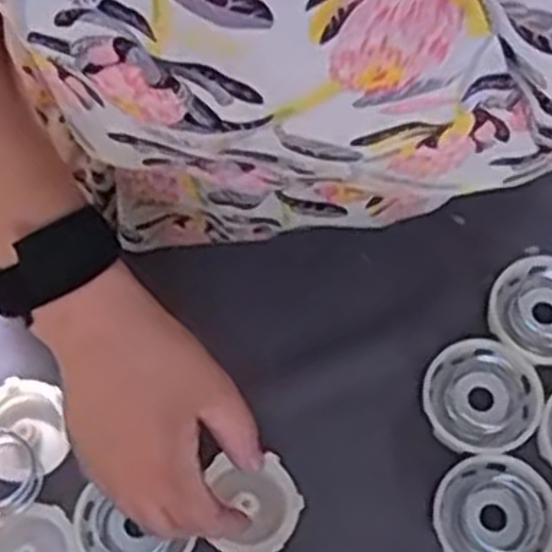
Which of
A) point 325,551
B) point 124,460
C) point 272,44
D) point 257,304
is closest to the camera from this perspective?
point 272,44

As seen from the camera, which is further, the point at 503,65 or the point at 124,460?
the point at 124,460

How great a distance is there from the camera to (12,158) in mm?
371

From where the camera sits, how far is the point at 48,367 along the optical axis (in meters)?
0.530

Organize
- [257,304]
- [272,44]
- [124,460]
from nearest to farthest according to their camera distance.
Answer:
[272,44], [124,460], [257,304]

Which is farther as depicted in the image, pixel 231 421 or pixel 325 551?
pixel 325 551

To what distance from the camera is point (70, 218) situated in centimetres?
38.5

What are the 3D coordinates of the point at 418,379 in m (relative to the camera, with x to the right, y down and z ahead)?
(0.077, 0.056, 0.527)

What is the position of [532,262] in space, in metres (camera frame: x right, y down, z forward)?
(0.144, -0.008, 0.550)

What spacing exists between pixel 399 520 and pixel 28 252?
0.241 meters

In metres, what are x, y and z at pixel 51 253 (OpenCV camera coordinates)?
(-0.087, -0.009, 0.381)

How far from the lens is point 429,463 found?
0.513m

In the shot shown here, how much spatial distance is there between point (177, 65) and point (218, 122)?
0.027 metres

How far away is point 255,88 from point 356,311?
0.909ft

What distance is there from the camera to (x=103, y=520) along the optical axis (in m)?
0.492

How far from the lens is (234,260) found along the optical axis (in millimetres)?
542

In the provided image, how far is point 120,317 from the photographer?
394 millimetres

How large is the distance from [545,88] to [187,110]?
0.351ft

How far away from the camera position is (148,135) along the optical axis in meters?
0.327

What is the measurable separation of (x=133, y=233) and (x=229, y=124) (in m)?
0.213

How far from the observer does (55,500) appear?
49.5cm

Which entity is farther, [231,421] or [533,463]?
[533,463]

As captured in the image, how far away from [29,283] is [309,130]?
14.5 cm
